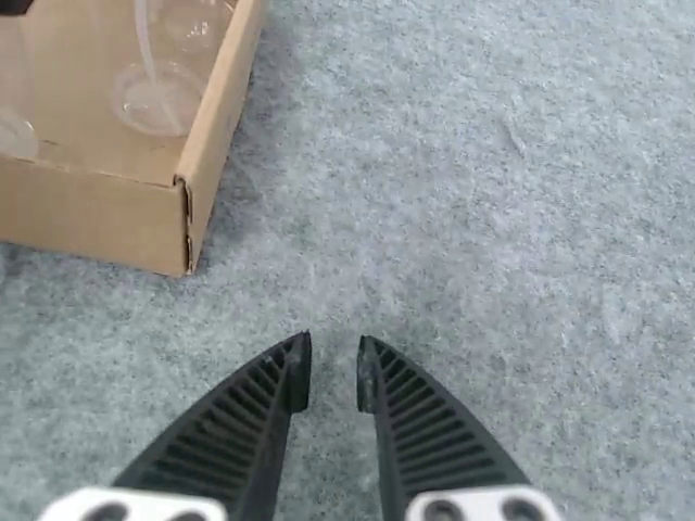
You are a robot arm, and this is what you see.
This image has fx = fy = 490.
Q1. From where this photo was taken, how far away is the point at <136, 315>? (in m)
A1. The camera is 0.164 meters from the point at <136, 315>.

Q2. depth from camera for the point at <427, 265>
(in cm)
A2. Estimated at 19.8 centimeters.

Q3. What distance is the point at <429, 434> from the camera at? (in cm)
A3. It's 9.8 centimeters away.

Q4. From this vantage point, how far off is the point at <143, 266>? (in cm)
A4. Around 16.4 centimeters.

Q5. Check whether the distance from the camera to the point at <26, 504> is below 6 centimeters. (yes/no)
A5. No

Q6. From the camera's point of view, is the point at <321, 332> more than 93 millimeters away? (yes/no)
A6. Yes

